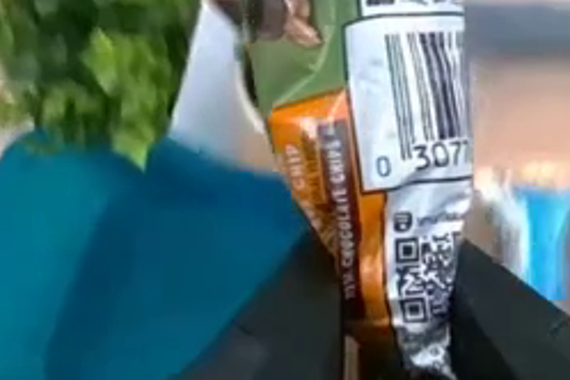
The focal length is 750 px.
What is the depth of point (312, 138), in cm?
8.0
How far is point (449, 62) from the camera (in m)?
0.081
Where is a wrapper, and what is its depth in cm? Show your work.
Pixel: (392, 314)
Endpoints: (257, 113), (466, 86)
Size in pixels = √((466 - 257)² + (113 - 86)²) = 211 px
True size ≈ 2.3 cm
Distance = focal length × true size / size in pixels = 750 × 2.3 / 211 = 8.2 cm
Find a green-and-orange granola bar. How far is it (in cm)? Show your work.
Pixel: (339, 35)
Endpoints: (256, 113), (467, 86)
Size in pixels = √((467 - 256)² + (113 - 86)²) = 213 px
True size ≈ 2.4 cm
Distance = focal length × true size / size in pixels = 750 × 2.4 / 213 = 8.5 cm
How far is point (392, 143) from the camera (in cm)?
7.9
